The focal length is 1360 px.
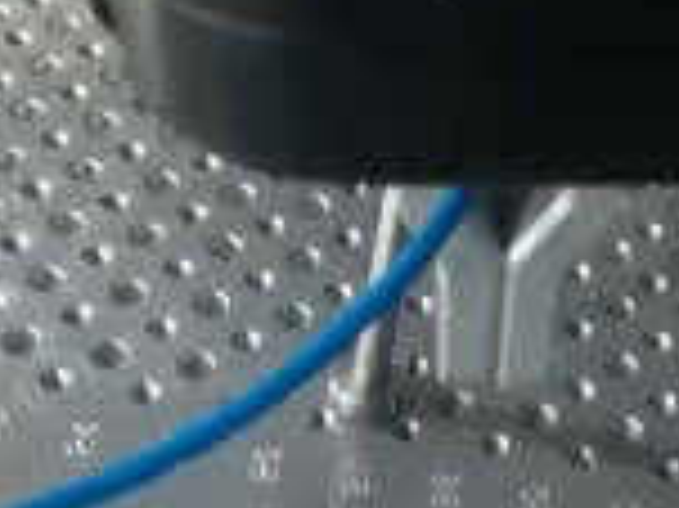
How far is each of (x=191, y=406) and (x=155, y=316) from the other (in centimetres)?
2.9

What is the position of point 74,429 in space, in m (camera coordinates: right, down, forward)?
(-0.058, 0.038, 0.298)

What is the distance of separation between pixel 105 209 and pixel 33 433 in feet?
0.245

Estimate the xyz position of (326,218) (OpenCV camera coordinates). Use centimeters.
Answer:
(-0.3, -0.9, 35.3)

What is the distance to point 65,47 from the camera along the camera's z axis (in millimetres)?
392

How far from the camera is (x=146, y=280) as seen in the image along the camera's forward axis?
331 mm

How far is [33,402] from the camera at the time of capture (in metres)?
0.302

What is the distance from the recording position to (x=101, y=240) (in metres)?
0.339

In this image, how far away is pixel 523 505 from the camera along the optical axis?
29.5 centimetres

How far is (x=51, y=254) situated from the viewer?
0.334m

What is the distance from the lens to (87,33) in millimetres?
398

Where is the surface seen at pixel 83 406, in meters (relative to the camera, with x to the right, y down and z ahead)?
(-0.056, 0.034, 0.302)

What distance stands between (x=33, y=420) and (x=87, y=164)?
3.36 inches

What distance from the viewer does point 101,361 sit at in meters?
0.313

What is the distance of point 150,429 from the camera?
0.299 meters
